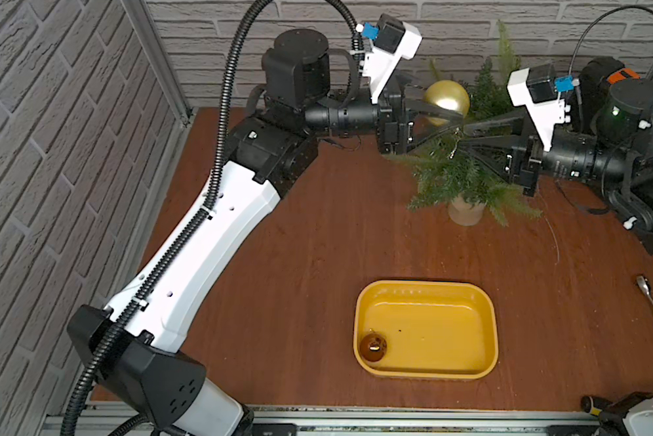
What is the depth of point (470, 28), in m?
1.087
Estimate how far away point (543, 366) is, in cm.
84.8
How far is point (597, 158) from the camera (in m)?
0.528
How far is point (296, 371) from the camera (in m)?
0.836
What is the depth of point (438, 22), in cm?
108.2
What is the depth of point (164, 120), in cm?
119.7
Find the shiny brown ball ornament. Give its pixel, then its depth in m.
(373, 347), 0.822 m
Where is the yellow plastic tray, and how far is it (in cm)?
(431, 330), 87.8 cm
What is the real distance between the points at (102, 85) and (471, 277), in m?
0.813
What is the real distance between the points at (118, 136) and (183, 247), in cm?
65.6
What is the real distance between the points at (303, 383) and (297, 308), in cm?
13.4
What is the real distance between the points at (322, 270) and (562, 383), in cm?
48.4
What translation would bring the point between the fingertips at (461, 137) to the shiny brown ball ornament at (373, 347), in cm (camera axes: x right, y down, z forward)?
-11.7, 35.1, 22.2
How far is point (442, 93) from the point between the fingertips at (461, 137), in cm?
6.3
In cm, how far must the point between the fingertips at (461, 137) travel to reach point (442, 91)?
6.5
